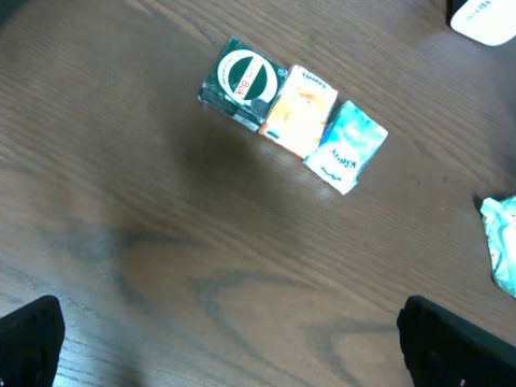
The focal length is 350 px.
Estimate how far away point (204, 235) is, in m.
0.29
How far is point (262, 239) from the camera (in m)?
0.30
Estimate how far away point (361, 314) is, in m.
0.31
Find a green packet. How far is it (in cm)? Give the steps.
Pixel: (243, 82)
Opposite edges: (226, 113), (262, 54)
Size in pixels = √((262 - 226)² + (113 - 54)²) = 69 px
Real size ≈ 6.4 cm
Depth = focal length · real size / size in pixels = 350 · 6.4 / 69 = 32.5 cm
